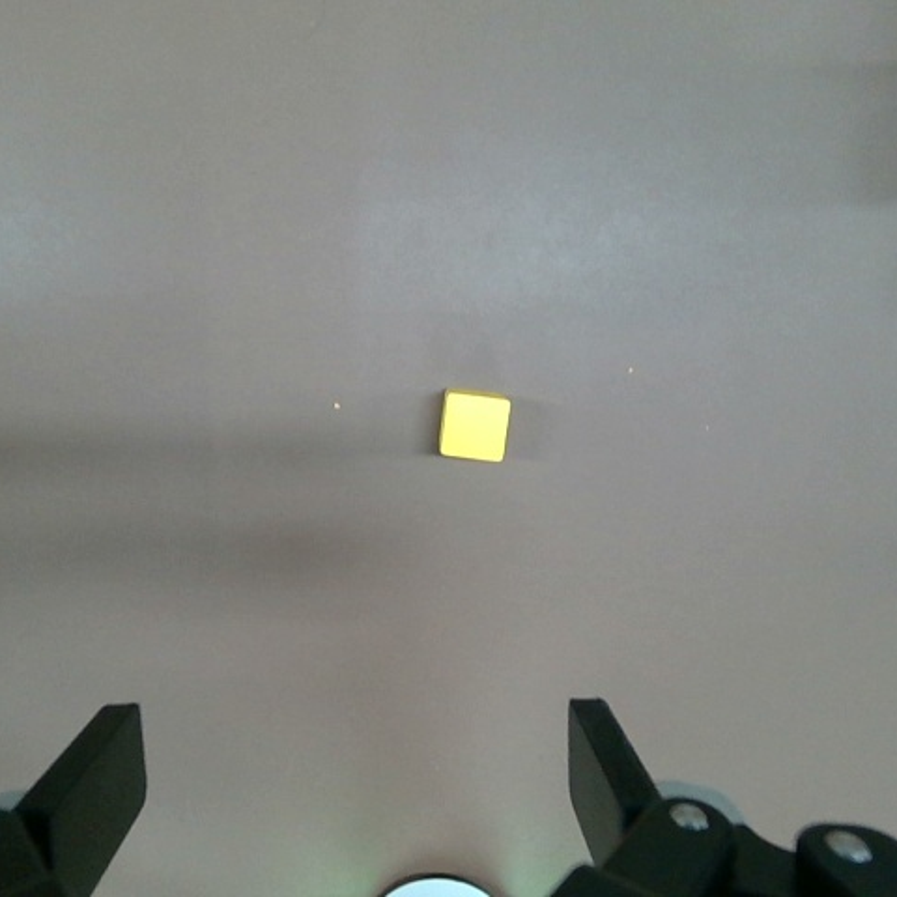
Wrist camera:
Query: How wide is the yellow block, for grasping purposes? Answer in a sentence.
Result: The width across the yellow block works out to 51 mm.
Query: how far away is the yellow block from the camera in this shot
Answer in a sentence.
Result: Along the camera's viewing axis, the yellow block is 562 mm out.
